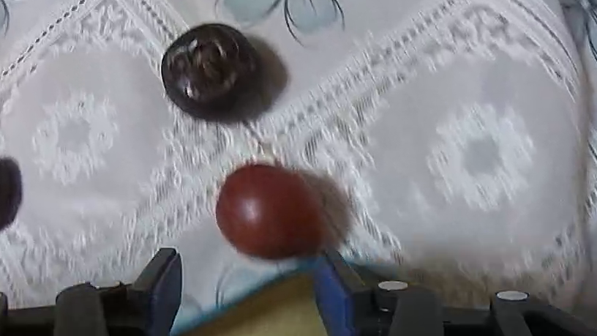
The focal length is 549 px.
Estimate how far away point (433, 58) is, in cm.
23.6
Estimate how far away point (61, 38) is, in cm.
27.0
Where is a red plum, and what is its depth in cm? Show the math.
Location: (266, 211)
Edge pixels: (216, 216), (323, 206)
Span in the image = √((323 − 216)² + (216 − 206)²) = 107 px
True span ≈ 4.1 cm
Depth = focal length × true span ÷ span in the image = 549 × 4.1 ÷ 107 = 21.0 cm
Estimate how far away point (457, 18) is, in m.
0.240
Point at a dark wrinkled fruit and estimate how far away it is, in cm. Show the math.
Location: (210, 68)
Edge pixels: (172, 100), (249, 40)
Span in the image = √((249 − 172)² + (100 − 40)²) = 98 px
True span ≈ 4.2 cm
Depth = focal length × true span ÷ span in the image = 549 × 4.2 ÷ 98 = 23.5 cm
